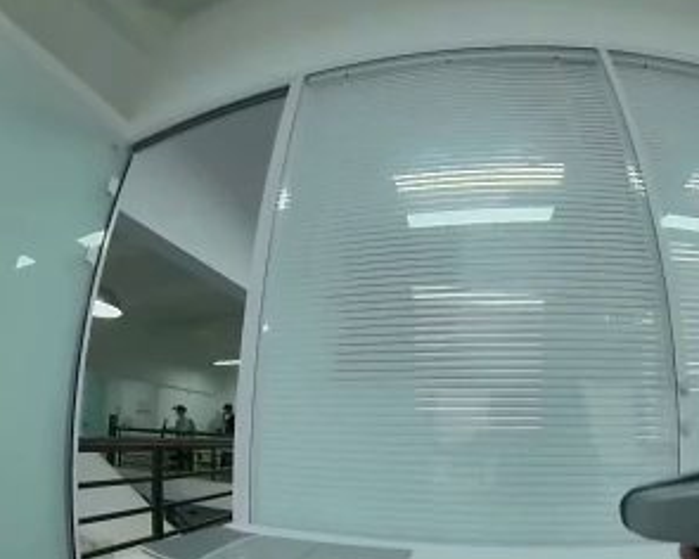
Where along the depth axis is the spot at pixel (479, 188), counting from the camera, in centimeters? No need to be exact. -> 95 cm
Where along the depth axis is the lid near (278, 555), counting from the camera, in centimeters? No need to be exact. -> 38 cm
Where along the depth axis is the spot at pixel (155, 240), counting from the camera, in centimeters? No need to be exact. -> 210 cm
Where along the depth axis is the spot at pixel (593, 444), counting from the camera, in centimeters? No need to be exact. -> 59 cm
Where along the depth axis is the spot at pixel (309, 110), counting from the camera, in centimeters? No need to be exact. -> 132 cm
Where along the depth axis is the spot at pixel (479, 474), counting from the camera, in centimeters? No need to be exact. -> 65 cm
